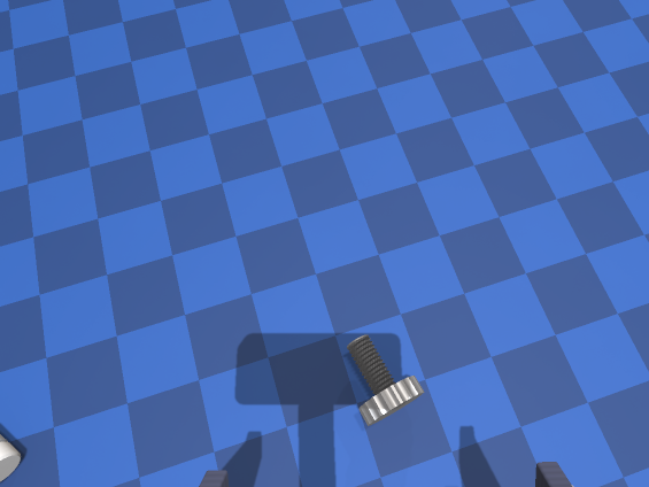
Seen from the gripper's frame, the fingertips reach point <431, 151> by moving 3 centimeters right, 10 centimeters up and 17 centimeters forward.
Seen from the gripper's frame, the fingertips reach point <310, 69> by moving 4 centimeters left, 15 centimeters up and 20 centimeters forward.
